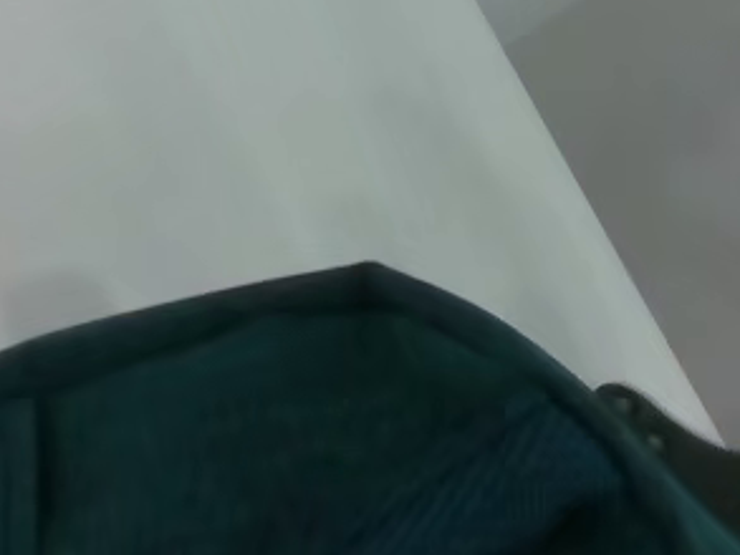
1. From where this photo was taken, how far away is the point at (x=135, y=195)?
The point at (x=135, y=195) appears at a camera distance of 52.0 cm.
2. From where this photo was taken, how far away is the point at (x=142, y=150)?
The point at (x=142, y=150) appears at a camera distance of 53.7 cm.
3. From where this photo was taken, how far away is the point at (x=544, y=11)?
The point at (x=544, y=11) appears at a camera distance of 148.2 cm.
